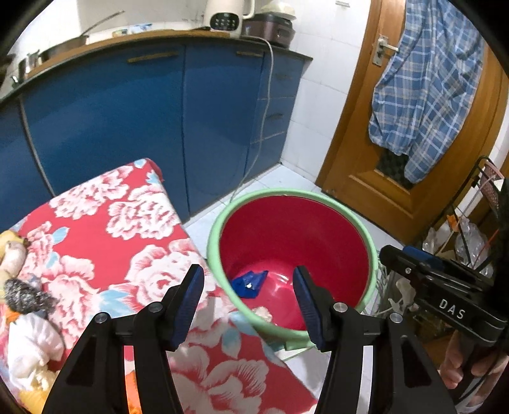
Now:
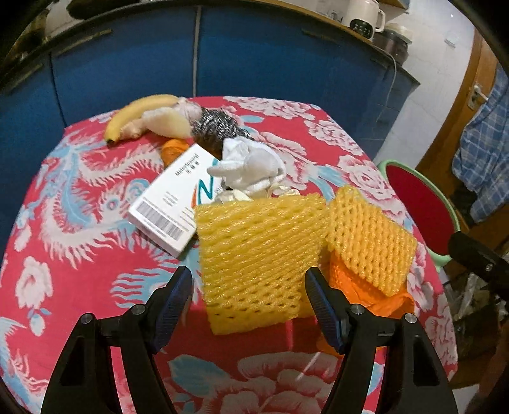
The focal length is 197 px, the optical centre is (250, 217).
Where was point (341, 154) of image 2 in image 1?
[137, 251]
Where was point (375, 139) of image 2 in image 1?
[272, 135]
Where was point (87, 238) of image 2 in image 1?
out of view
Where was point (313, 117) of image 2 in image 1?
[126, 189]
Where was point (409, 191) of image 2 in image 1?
[293, 216]
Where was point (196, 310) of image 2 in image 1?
out of view
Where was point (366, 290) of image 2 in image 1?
out of view
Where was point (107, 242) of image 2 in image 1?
out of view
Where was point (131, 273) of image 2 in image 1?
out of view
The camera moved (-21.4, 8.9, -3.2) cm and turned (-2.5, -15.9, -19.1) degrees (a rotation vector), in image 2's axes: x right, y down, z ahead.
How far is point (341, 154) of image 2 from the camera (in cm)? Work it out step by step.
Match in image 1: (137, 251)
Lens distortion: too large to triangulate
Depth ≈ 26.2 cm
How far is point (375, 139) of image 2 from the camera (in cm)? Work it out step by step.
Match in image 1: (272, 135)
Lens distortion: too large to triangulate
Depth ≈ 97.2 cm
